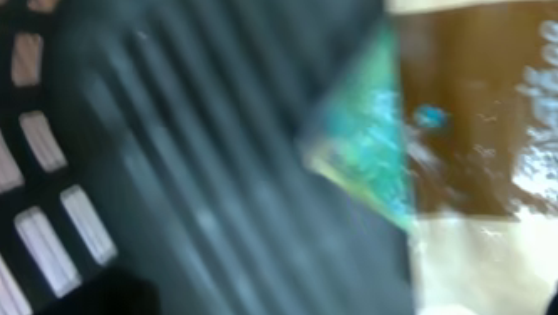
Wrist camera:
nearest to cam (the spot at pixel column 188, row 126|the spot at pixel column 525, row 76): spot at pixel column 525, row 76
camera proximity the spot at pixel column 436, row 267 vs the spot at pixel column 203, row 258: spot at pixel column 436, row 267
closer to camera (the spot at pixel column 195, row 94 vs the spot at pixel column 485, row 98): spot at pixel column 485, row 98
